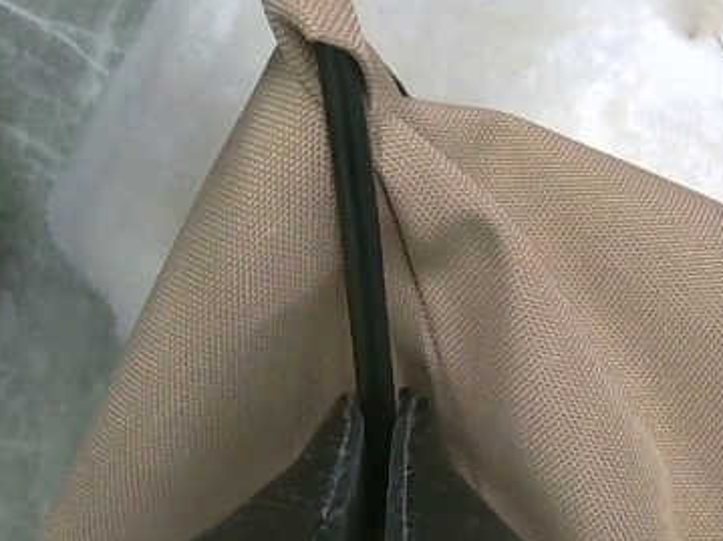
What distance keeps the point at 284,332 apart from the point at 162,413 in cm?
2.3

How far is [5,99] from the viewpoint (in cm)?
35.7

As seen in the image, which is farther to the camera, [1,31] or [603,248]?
[1,31]

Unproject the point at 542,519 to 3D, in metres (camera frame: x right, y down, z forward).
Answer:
(0.029, 0.040, 0.124)

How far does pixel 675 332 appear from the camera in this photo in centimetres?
12.8

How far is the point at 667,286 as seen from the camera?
129 millimetres

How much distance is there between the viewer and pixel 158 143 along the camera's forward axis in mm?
234

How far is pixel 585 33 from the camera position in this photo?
246mm

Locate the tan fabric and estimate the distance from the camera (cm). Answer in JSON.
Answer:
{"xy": [661, 441], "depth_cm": 12.9}

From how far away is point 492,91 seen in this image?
0.228 meters

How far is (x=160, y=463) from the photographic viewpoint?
0.423ft

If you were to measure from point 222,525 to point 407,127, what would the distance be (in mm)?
64

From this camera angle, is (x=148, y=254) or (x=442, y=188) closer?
(x=442, y=188)

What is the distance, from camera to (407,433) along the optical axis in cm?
11.8

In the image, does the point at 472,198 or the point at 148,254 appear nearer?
the point at 472,198

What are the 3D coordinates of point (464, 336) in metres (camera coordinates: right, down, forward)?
(0.017, 0.011, 0.126)

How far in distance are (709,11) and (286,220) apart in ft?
0.716

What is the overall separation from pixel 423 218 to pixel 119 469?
0.064 meters
